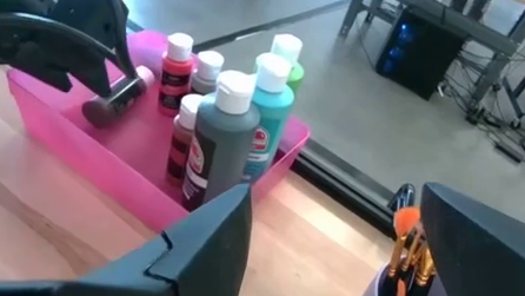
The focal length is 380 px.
Projected onto the approach axis, the distance from the fingertips to the blue bottle at (273, 93) comes to 0.22 m.
Centering the claw on the green bottle at (286, 44) means moving it 0.03 m left and 0.01 m up.
The left-right offset of the blue bottle at (273, 93) with respect to the end effector is 0.04 m left.
Seen from the camera, the green bottle at (286, 44) lies at a depth of 0.36 m.
